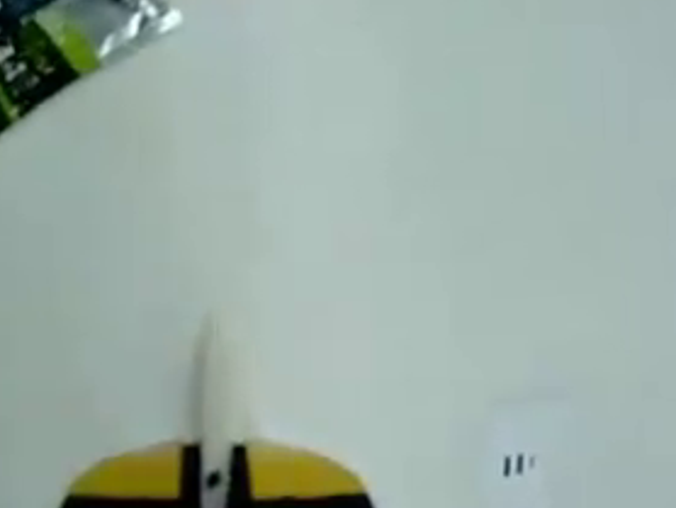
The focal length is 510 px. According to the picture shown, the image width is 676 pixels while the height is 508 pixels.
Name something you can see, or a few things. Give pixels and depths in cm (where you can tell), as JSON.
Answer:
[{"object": "tube", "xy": [215, 429]}, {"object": "paper label", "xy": [521, 492], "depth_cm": 28.9}]

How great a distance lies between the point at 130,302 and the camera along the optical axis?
0.260 meters

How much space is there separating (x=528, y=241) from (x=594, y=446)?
152 mm

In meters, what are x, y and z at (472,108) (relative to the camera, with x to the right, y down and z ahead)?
(0.099, -0.100, 0.343)

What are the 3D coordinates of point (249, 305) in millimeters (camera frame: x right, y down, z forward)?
(-48, 28, 276)

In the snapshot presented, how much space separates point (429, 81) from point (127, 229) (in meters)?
0.224

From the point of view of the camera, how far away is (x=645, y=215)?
0.365 m

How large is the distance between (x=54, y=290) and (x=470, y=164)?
0.271 meters

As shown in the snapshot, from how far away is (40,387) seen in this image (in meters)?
0.237

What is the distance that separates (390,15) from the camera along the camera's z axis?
34.7cm

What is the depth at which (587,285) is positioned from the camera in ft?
1.093

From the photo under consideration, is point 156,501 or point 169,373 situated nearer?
point 156,501

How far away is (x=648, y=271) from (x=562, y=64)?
0.179m

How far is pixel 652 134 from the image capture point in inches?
15.38

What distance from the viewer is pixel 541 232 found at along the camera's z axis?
33.3 centimetres

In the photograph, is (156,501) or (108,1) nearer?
(156,501)

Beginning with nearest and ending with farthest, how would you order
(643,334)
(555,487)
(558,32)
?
(555,487)
(643,334)
(558,32)

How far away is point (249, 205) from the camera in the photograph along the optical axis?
0.948 feet
